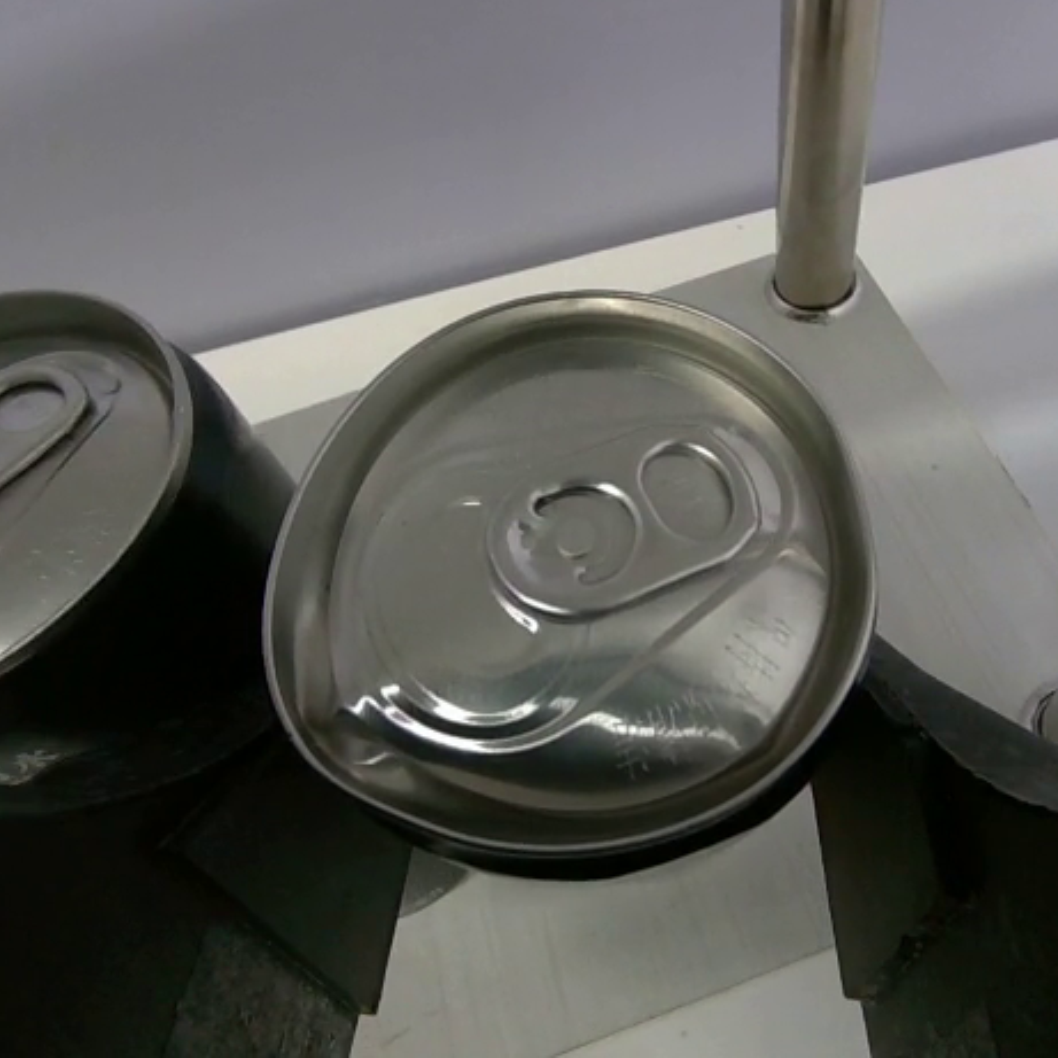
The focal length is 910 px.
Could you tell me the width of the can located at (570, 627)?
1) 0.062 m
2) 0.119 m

1)

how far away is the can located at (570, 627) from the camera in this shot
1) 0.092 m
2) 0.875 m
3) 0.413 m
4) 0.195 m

1)

